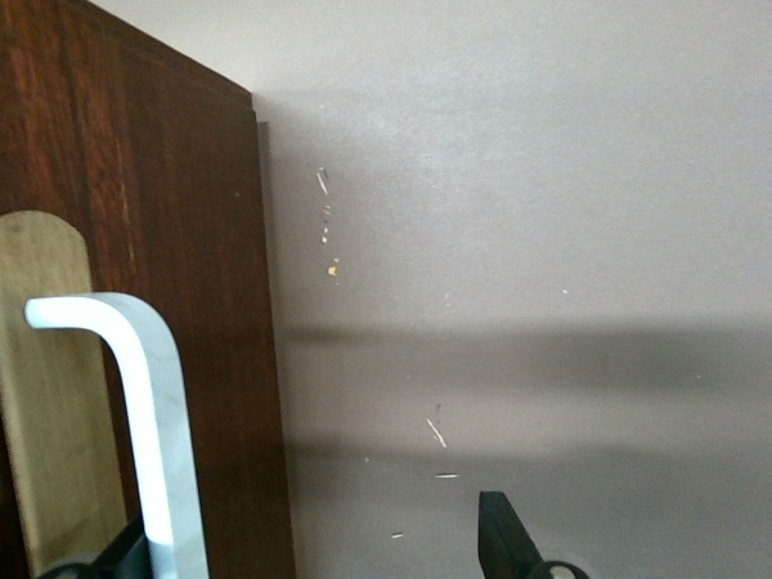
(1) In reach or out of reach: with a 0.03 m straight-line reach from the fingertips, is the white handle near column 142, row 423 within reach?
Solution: No
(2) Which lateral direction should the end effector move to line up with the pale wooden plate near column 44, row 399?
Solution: Left
